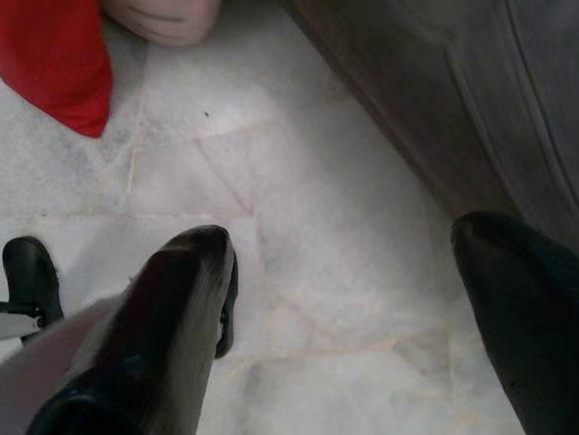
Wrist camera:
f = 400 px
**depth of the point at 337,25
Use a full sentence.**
The distance from the camera to the point at 337,25 is 34.8 cm.

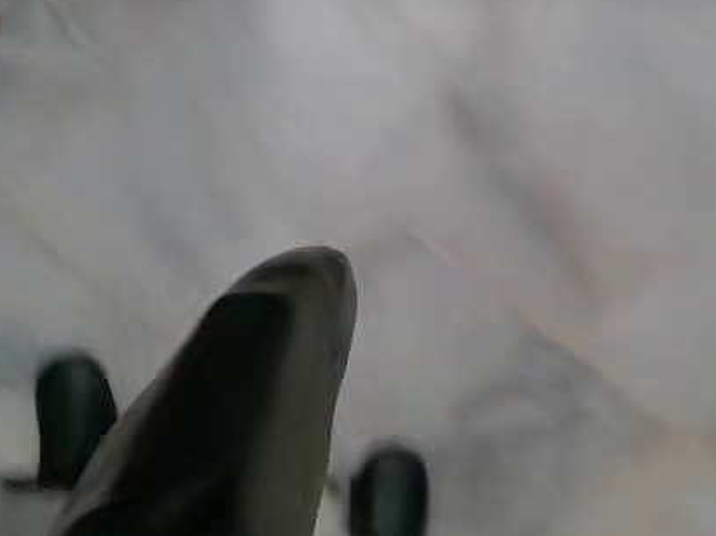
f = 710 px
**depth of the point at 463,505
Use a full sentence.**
The distance from the camera to the point at 463,505 is 63.6 cm.

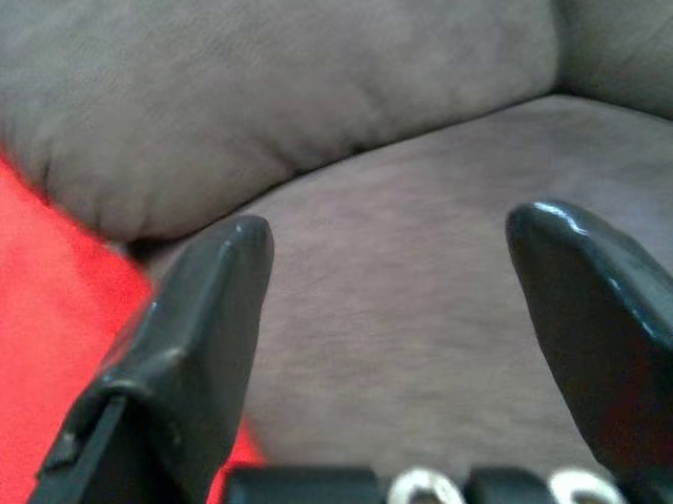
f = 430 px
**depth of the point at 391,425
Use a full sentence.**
The distance from the camera to the point at 391,425 is 18.5 cm.

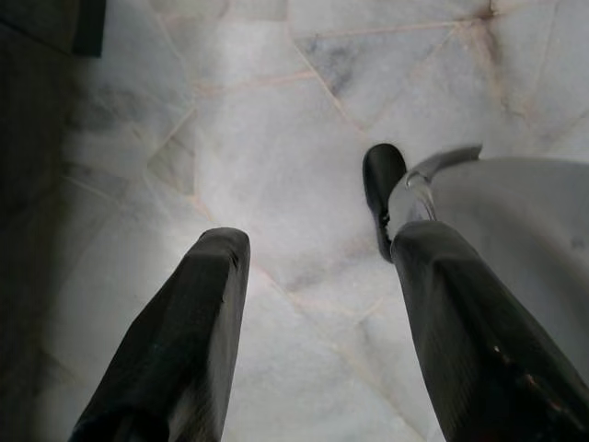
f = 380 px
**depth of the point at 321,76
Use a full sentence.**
The distance from the camera to the point at 321,76 is 59.9 cm.

